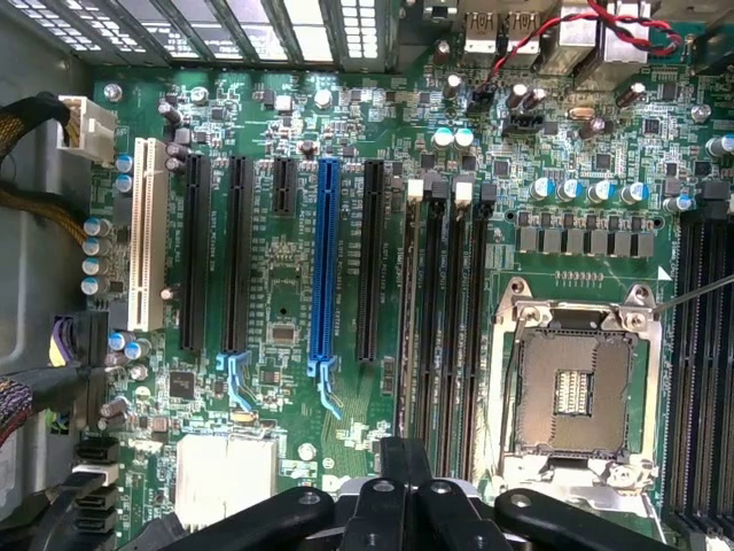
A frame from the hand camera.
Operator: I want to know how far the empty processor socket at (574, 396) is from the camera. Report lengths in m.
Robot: 0.207
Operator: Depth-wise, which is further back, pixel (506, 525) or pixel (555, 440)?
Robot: pixel (555, 440)
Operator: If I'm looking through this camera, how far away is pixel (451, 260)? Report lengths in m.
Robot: 0.206
